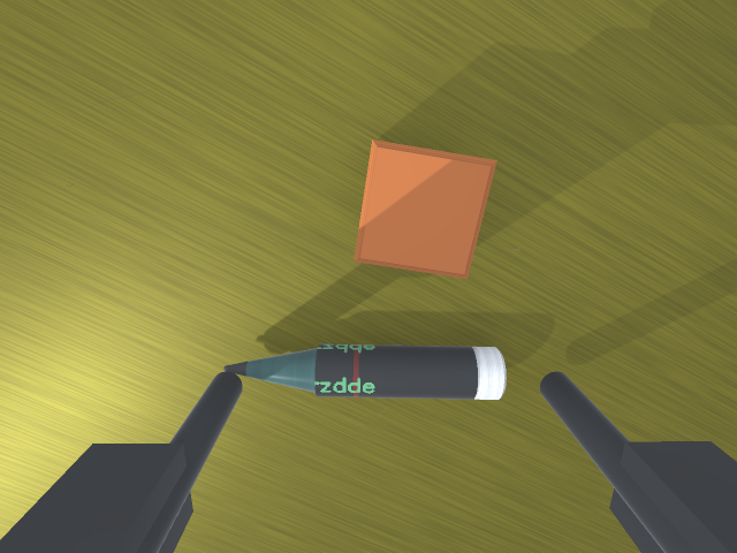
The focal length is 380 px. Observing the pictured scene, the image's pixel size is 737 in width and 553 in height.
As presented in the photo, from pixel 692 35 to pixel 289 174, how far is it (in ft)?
0.37

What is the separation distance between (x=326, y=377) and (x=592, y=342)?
0.09 m

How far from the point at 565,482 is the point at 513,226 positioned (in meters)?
0.10

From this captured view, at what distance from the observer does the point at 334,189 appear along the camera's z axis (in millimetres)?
112

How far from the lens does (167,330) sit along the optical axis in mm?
127

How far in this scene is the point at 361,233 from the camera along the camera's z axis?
0.09 meters

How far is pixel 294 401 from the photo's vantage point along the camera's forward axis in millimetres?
135

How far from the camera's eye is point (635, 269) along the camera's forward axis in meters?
0.12

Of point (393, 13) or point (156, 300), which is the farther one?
point (156, 300)

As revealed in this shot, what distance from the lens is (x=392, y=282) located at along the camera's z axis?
121 millimetres

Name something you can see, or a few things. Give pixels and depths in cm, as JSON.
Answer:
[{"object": "block", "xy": [423, 209], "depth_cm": 8.6}, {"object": "marker", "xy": [386, 371], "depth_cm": 11.3}]

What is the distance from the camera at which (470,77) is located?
0.337ft

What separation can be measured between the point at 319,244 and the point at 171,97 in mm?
57

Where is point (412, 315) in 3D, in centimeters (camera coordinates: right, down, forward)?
(1.4, 1.3, 12.4)

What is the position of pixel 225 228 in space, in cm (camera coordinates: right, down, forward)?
(-4.4, -1.5, 11.6)

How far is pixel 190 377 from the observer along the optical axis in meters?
0.13
